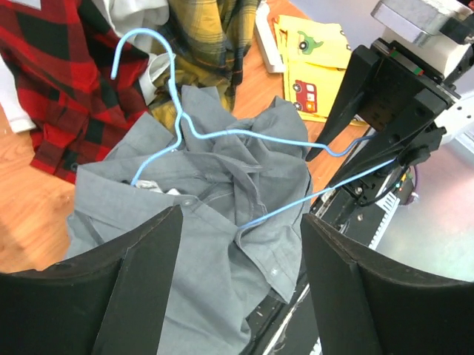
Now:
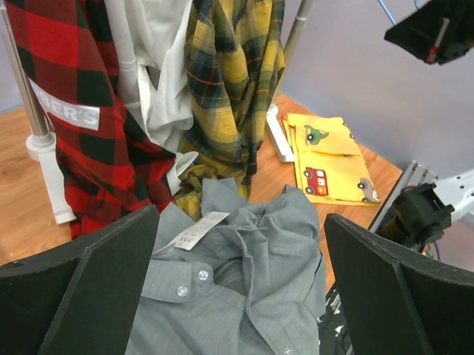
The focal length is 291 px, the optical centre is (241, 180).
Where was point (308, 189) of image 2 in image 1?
[296, 105]
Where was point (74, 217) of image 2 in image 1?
[33, 126]
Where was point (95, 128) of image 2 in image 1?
[37, 6]
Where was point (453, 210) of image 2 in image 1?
[445, 132]
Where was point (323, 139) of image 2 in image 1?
[316, 48]
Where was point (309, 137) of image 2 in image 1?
[301, 46]
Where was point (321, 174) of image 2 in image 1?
[311, 89]
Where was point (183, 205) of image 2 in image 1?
[159, 117]
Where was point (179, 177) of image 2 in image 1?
[154, 83]
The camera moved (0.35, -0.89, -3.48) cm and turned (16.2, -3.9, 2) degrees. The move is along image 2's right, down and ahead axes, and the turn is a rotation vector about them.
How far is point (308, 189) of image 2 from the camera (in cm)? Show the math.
Same point in image 1: (296, 105)
Lens distortion: small
Without the rotation = (296, 105) rotated by (-16.2, 3.9, -2) degrees = (314, 186)
Disparity in x = 314 - 308 = 6 px, too small to triangulate
Estimated depth ≈ 62.9 cm
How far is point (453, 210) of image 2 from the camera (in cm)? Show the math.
Same point in image 1: (445, 132)
Lens distortion: small
Without the rotation = (445, 132) rotated by (-16.2, 3.9, -2) degrees = (473, 207)
Disparity in x = 473 - 453 = 20 px
Pixels from centre = 473 - 241 = 232 px
Depth = (focal length × move right - pixels from centre × move ahead) / disparity = (291 × 0.35 - 232 × (-3.48)) / 20 = (101.85 - (-807.36)) / 20 = 909.21 / 20 = 45.5 cm
